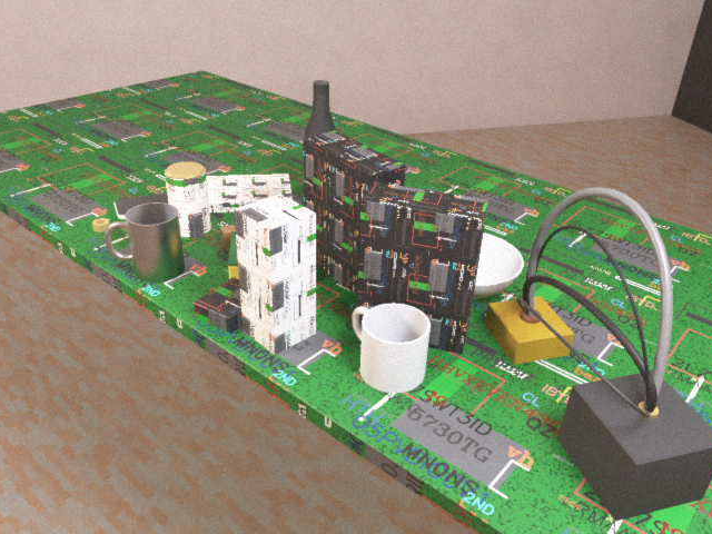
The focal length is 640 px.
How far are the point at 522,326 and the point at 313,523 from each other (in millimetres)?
999

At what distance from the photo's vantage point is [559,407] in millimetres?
792

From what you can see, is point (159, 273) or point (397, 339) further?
point (159, 273)

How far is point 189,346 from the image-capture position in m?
2.20

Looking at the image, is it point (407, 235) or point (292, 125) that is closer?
point (407, 235)

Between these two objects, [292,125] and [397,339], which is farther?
[292,125]

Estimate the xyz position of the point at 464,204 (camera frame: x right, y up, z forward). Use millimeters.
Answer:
(137, 79, 804)

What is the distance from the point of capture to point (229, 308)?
0.91 meters

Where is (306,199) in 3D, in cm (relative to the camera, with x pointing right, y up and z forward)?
(-7.8, 10.7, 102.2)

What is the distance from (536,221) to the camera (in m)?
1.23

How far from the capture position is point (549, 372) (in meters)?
0.85

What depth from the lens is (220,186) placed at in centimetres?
126.2

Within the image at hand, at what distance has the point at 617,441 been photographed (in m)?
0.63

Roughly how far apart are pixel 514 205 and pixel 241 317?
0.64 meters

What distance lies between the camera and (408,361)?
0.78 m

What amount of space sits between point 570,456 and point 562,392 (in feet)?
0.37

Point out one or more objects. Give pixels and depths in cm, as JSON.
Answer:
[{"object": "box", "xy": [277, 272], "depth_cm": 80.2}, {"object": "mug", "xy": [388, 357], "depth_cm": 77.8}]

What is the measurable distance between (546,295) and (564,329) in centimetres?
15.2
